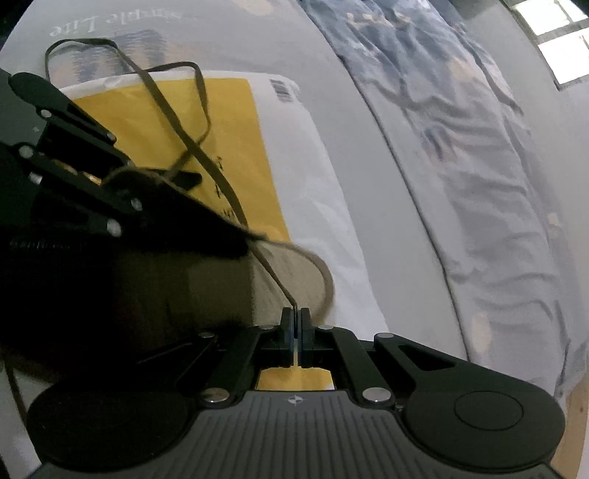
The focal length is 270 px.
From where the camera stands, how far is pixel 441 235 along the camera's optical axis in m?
0.48

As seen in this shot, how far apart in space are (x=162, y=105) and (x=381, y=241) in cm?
32.0

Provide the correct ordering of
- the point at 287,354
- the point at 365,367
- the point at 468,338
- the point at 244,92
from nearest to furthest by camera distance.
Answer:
the point at 365,367 → the point at 287,354 → the point at 244,92 → the point at 468,338

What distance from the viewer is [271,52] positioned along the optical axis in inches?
12.86

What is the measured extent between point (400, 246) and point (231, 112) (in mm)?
307

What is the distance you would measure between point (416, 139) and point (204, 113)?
18.33 inches

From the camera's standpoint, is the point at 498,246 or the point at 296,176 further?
the point at 498,246

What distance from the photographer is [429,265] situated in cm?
45.4

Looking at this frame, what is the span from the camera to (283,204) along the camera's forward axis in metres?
0.27

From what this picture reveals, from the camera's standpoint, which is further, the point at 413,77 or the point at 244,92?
the point at 413,77

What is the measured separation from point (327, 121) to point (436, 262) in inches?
12.67

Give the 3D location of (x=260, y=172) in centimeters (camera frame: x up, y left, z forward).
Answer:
(7.5, 3.4, 26.0)

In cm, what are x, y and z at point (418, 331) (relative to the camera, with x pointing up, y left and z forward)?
(-13.1, -19.9, 39.8)

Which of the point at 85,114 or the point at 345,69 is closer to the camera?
the point at 85,114

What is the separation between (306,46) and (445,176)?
41.0cm

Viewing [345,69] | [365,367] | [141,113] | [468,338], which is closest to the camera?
[365,367]

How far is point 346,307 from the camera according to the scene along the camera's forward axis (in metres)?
0.28

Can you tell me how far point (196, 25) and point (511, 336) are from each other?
0.91m

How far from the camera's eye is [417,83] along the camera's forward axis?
0.52 m

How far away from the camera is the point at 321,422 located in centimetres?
4.6

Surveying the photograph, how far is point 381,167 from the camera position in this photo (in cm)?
41.5

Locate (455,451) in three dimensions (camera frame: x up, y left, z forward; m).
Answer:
(-0.035, -0.028, 0.032)

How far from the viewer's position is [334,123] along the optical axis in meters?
0.37
